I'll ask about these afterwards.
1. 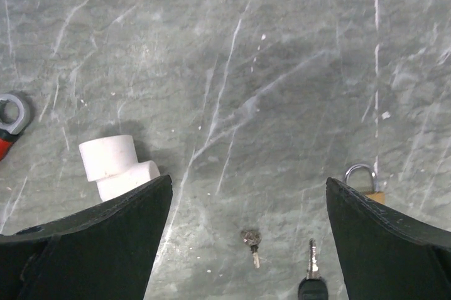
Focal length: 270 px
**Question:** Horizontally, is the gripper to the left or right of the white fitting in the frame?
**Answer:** right

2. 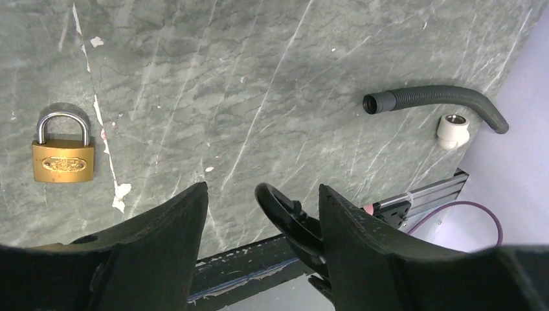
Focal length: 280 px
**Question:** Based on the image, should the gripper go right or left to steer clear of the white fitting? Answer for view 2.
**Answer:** left

